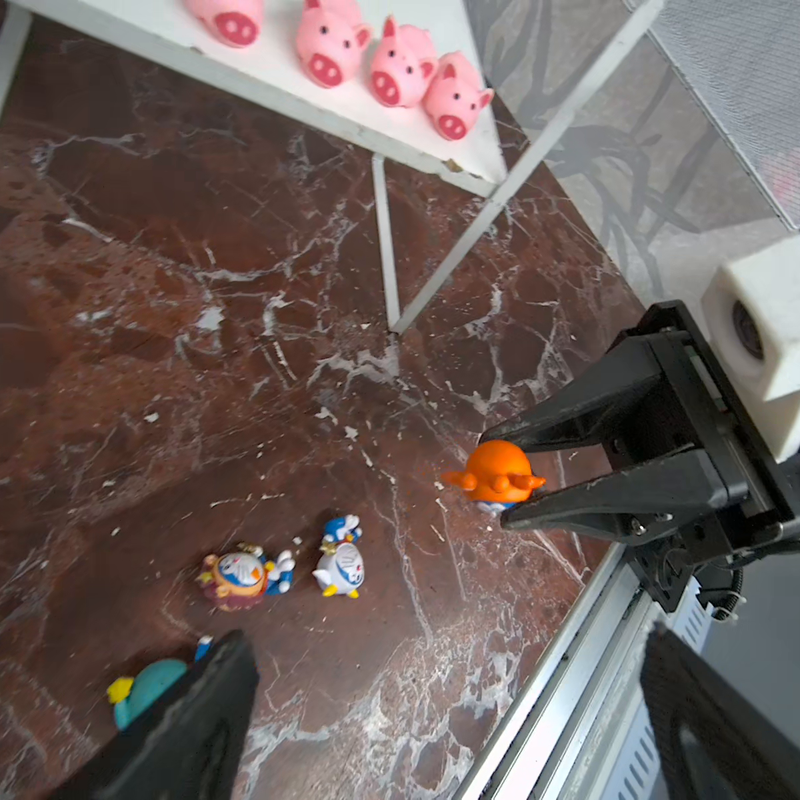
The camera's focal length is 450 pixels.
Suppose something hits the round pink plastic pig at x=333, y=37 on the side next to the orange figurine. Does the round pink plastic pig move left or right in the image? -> Left.
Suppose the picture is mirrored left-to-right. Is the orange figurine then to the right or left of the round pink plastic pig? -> Left.
